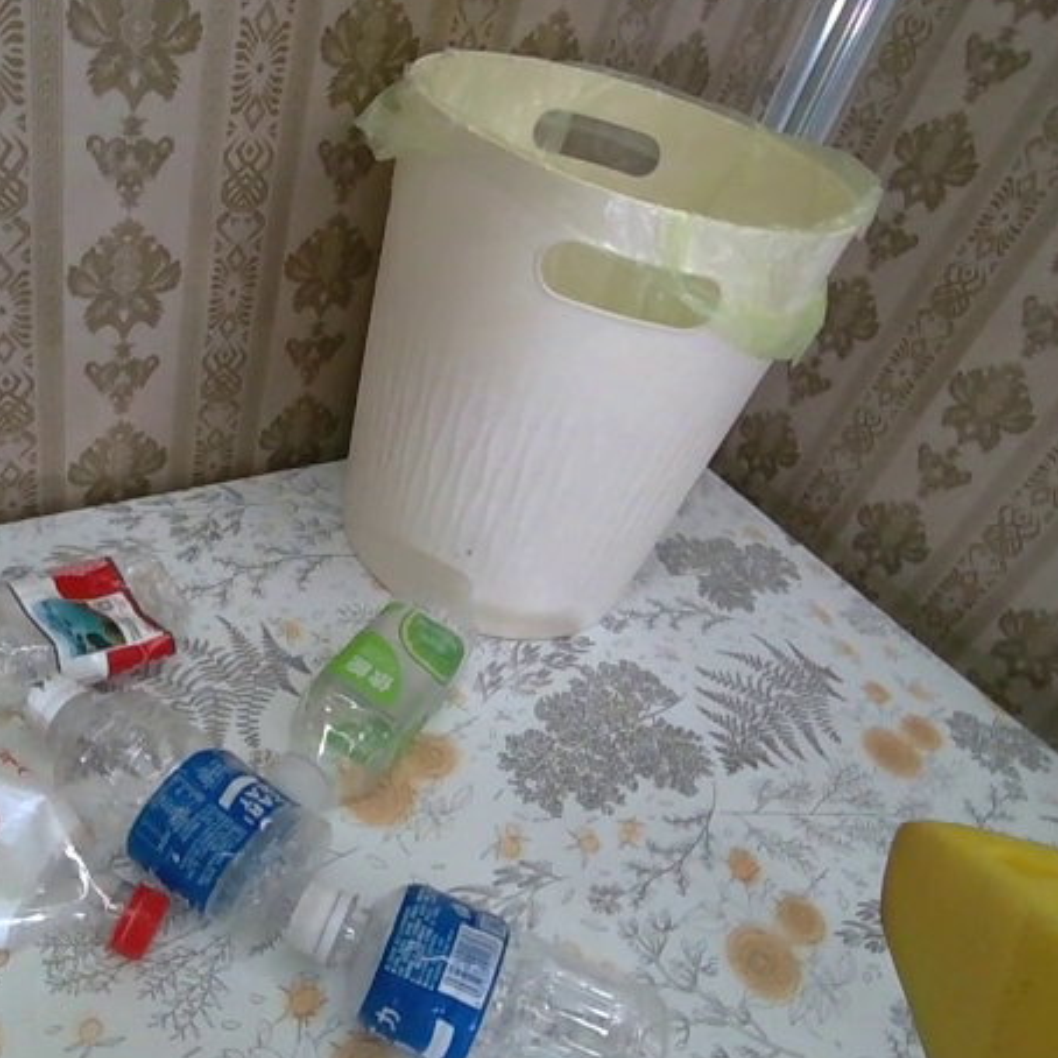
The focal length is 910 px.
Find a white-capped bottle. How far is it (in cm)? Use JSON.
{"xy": [215, 833], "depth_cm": 39.0}
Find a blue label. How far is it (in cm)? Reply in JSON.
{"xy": [427, 998], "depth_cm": 35.9}
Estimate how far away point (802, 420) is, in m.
0.833
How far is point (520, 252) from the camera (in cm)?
43.3
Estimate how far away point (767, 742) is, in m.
0.591
